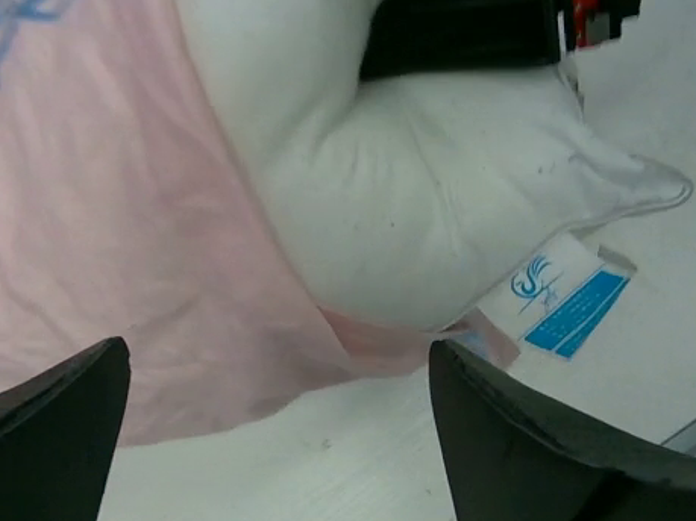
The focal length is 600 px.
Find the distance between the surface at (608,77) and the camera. 42.6cm.
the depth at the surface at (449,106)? 22.7cm.
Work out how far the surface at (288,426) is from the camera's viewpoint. 42.8cm.
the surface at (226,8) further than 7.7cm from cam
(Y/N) Y.
